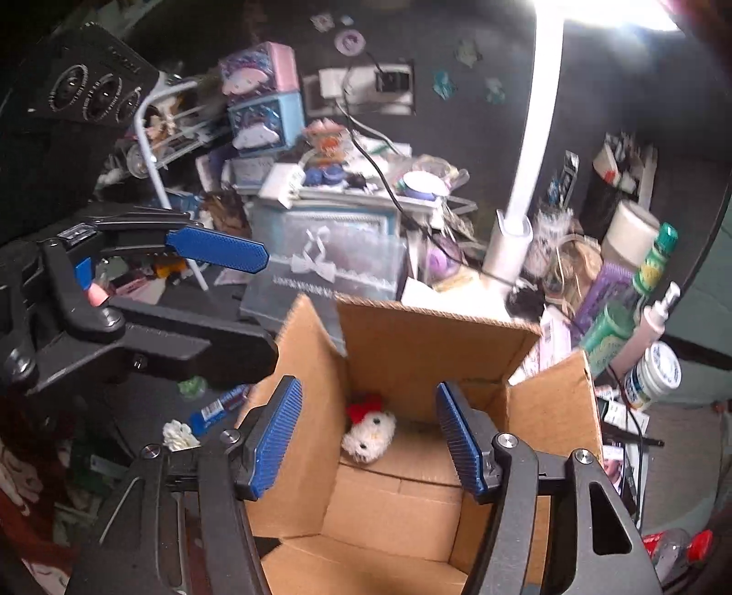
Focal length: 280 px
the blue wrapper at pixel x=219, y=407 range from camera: 30 centimeters.
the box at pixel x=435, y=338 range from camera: 18 centimeters.
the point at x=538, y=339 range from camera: 15 centimeters.
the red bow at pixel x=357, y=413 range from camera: 26 centimeters.
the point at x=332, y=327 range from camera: 38 centimeters.
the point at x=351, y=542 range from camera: 20 centimeters.
